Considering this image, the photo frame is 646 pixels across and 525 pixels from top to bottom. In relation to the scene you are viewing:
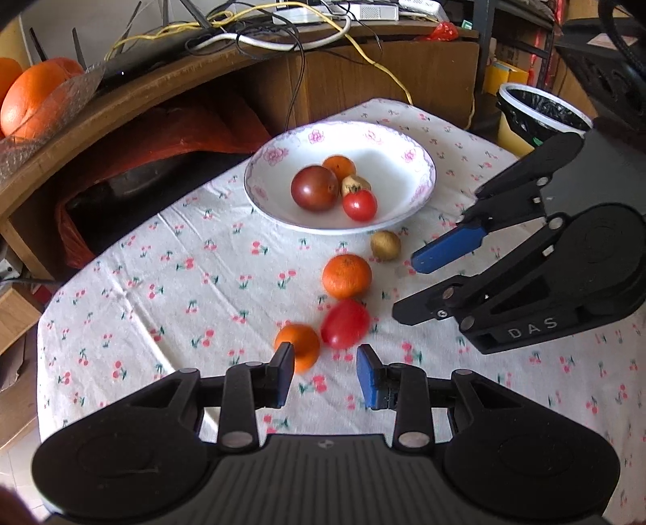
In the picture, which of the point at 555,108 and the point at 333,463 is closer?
the point at 333,463

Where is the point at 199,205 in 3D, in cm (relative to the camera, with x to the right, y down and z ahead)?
(-12.9, -7.7, 28.5)

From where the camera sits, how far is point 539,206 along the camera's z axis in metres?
0.131

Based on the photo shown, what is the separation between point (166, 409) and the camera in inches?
2.53

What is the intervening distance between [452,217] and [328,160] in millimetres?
131

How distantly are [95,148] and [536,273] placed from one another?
1.602ft

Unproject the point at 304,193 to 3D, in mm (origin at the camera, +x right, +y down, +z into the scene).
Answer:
(-17, -73, 246)

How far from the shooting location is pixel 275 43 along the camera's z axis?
0.866 feet

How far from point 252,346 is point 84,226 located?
0.971 feet

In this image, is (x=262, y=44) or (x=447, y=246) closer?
(x=447, y=246)

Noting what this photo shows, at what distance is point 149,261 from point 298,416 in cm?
19.6

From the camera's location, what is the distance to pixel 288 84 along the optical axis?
358mm

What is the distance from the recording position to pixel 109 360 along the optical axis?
19.1 cm

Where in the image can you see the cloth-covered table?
(161, 282)

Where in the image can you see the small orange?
[297, 346]

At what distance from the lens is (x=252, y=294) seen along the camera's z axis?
8.92 inches

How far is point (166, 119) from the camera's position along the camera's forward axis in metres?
0.328

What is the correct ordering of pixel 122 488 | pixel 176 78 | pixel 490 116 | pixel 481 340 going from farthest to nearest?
1. pixel 490 116
2. pixel 176 78
3. pixel 481 340
4. pixel 122 488

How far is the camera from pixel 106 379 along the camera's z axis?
18.1 centimetres
